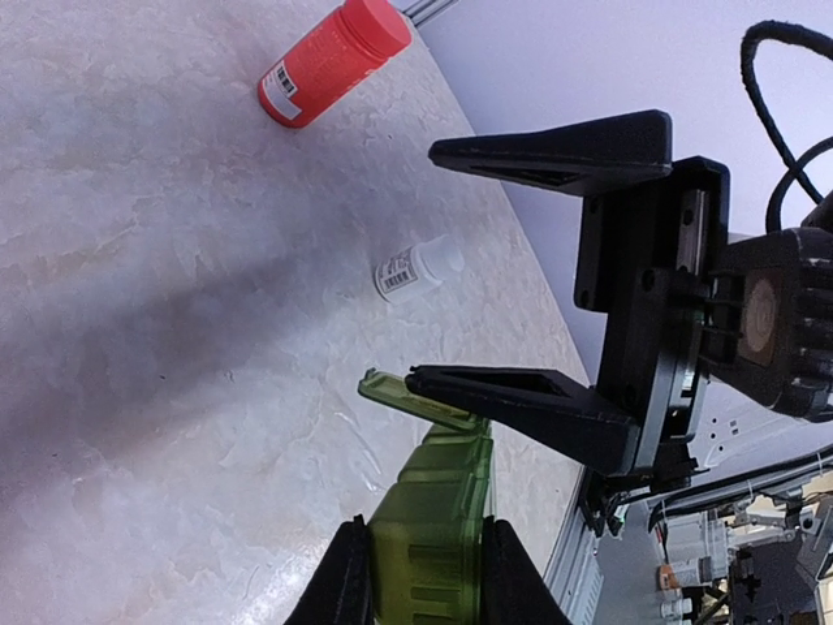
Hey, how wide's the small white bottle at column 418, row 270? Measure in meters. 0.032
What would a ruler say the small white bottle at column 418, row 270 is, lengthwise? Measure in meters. 0.064
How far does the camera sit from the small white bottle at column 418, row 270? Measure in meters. 0.312
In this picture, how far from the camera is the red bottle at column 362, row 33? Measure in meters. 0.249
